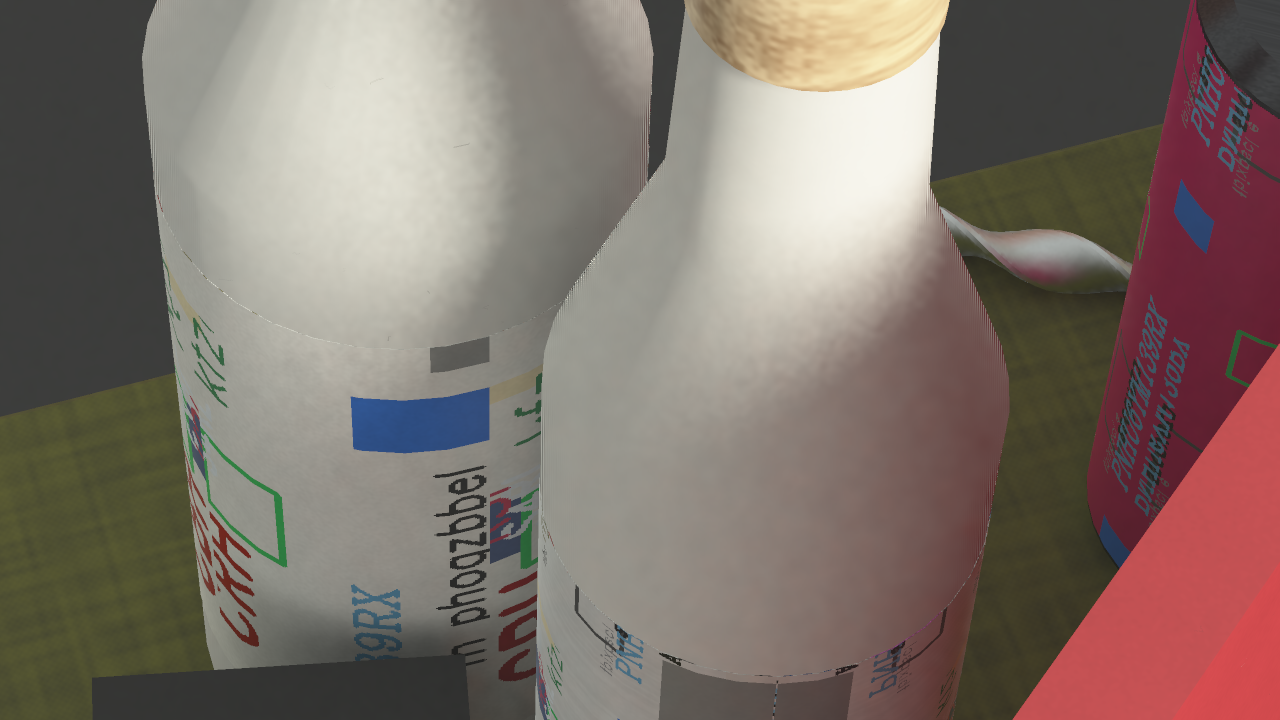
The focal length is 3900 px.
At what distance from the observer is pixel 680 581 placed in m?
0.487

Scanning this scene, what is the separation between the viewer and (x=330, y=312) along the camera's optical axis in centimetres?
51.7

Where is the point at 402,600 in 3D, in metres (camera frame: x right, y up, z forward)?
(-0.035, -0.035, 0.573)

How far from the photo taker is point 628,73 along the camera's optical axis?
519mm

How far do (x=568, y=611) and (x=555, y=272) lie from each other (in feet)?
0.149

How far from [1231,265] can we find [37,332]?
1162 millimetres

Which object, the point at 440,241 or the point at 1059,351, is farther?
the point at 1059,351

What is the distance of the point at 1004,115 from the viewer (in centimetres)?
176.5

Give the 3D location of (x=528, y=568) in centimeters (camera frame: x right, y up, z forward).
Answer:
(-1.6, -3.1, 57.6)

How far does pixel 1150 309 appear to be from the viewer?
0.596m

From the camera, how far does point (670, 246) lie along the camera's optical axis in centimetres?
46.4

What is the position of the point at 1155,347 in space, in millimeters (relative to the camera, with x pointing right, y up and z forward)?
(79, 2, 598)

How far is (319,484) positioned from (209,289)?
0.037 meters

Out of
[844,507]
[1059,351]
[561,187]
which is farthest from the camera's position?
[1059,351]

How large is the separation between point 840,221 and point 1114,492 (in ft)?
0.645

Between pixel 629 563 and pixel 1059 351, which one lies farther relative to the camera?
pixel 1059 351

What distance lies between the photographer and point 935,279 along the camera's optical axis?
470 millimetres

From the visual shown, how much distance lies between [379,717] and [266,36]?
11.5 cm

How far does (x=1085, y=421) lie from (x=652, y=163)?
1083mm

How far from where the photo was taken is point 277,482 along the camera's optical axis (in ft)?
1.826

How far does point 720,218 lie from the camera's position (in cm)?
45.2

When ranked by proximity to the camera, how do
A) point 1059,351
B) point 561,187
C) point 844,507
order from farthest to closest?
point 1059,351 > point 561,187 > point 844,507

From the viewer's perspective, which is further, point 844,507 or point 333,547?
point 333,547
